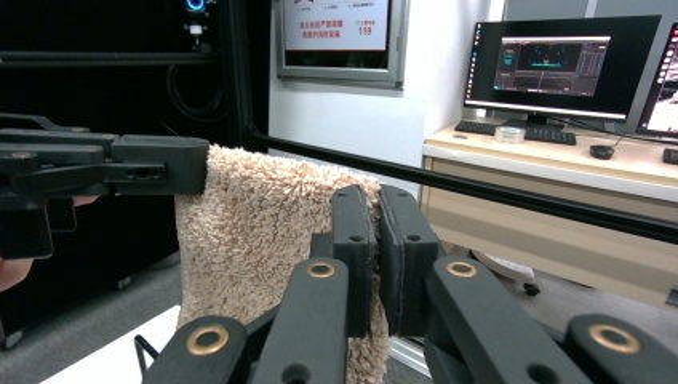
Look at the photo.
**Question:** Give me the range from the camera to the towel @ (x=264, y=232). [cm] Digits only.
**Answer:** 16.5

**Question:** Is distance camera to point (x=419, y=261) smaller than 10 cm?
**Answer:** yes

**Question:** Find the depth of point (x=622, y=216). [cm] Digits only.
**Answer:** 76.6

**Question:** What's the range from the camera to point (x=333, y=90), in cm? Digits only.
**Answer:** 147.5

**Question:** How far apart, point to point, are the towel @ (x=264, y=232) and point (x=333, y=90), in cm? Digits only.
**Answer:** 138.5

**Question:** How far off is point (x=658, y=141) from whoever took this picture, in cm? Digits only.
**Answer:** 127.7

